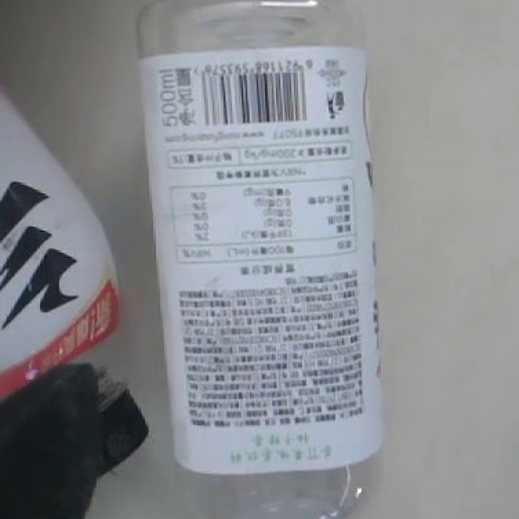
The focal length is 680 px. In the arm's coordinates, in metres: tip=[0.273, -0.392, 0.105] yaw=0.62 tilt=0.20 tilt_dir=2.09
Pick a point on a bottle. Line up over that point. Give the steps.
Bottle: at (264, 251)
Spot straight below the gripper: (331, 323)
Error right in the image ≈ -0.017 m
Error up in the image ≈ 0.019 m
Image right, in the arm's axes = (cos(yaw), sin(yaw)) = (cos(0.62), sin(0.62)) = (0.814, 0.581)
Image up, in the arm's axes = (-sin(yaw), cos(yaw)) = (-0.581, 0.814)
Move = error right × image right + error up × image up = -0.017 × (0.814, 0.581) + 0.019 × (-0.581, 0.814) = (-0.025, 0.006) m
Target = tip + move = (0.273, -0.392) + (-0.025, 0.006) = (0.248, -0.386) m
Distance to move = √((-0.025)² + 0.006²) = 0.026 m
Lined up already (within 0.02 m)? 0.026 ≥ 0.02, so no
